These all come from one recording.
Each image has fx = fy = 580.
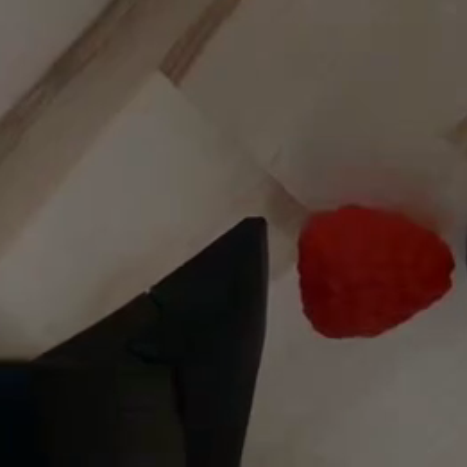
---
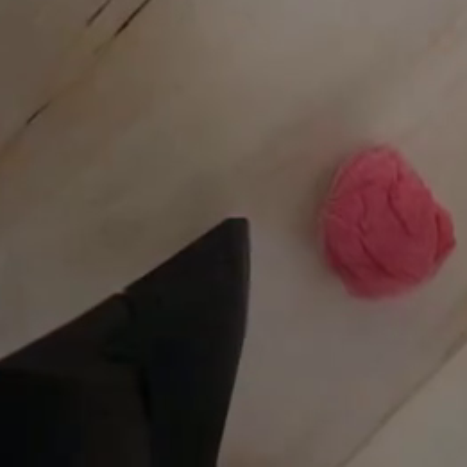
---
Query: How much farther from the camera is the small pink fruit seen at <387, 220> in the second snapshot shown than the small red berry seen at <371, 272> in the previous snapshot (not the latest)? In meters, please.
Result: 0.026 m
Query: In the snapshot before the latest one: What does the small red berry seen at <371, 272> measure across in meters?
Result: 0.028 m
